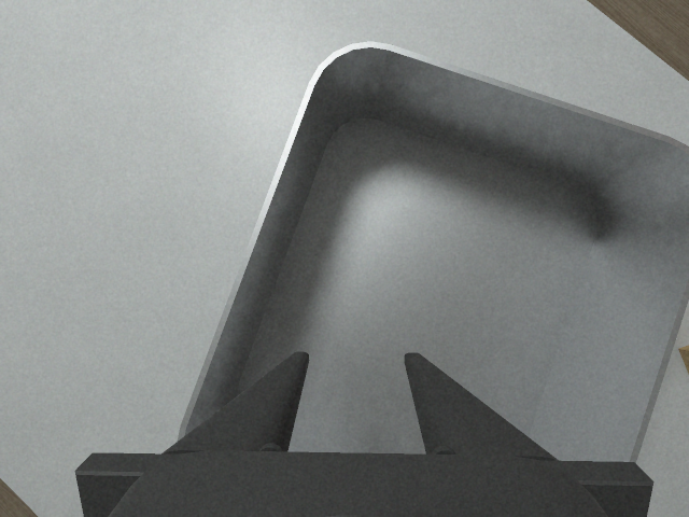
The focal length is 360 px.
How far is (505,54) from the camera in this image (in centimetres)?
26.5

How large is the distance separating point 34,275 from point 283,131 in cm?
21.5

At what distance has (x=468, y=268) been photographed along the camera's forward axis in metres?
0.255

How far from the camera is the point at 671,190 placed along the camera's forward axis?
193 mm

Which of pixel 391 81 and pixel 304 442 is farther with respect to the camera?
pixel 304 442

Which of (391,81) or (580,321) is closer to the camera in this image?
(391,81)

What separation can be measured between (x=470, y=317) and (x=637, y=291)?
0.310ft

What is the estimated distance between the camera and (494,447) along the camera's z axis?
78mm

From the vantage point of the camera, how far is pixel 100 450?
0.851 feet

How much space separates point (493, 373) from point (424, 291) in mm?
74

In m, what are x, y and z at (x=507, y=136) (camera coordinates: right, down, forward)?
(0.101, -0.076, 0.221)

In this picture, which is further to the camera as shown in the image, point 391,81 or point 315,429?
point 315,429

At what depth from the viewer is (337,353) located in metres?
0.255

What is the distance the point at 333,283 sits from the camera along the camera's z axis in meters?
0.257

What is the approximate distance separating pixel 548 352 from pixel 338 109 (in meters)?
0.221

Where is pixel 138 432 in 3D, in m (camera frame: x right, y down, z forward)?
(-0.149, 0.126, 0.259)

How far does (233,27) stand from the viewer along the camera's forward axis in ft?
0.896
